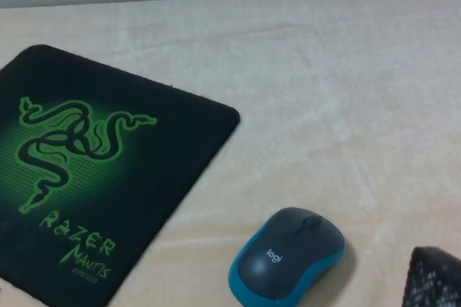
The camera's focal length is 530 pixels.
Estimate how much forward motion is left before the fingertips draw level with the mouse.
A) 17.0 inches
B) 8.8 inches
B)
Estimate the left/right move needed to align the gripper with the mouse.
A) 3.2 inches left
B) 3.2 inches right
B)
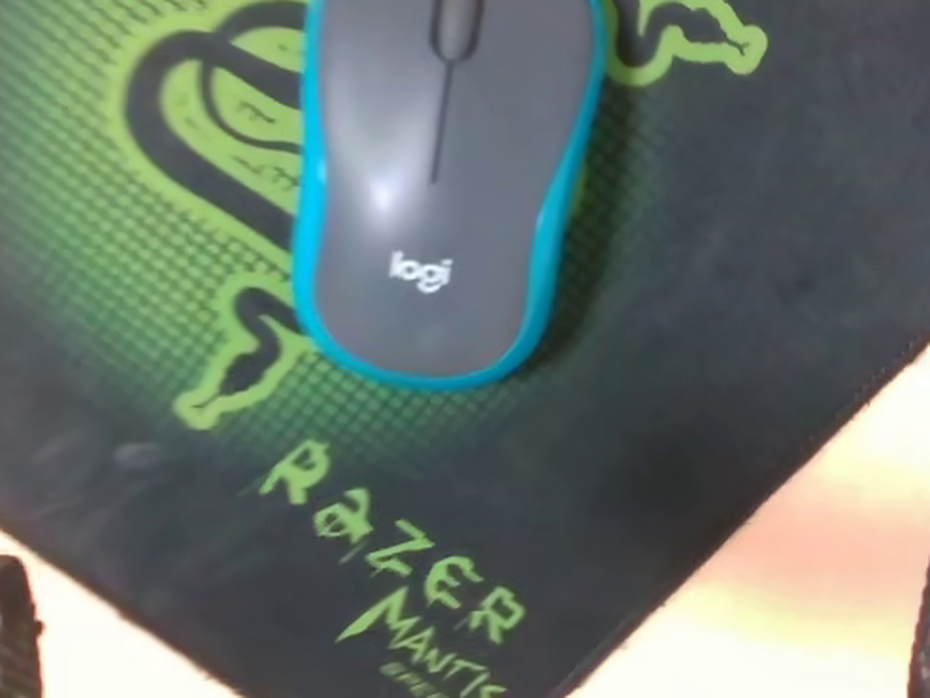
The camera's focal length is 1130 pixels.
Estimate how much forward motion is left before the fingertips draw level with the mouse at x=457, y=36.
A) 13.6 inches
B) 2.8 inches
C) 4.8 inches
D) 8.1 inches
C)
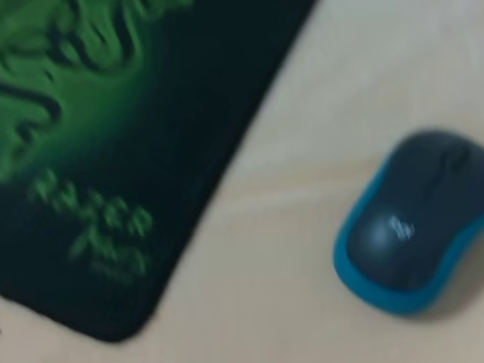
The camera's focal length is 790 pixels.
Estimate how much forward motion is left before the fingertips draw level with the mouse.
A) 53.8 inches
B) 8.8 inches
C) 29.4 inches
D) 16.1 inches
B)
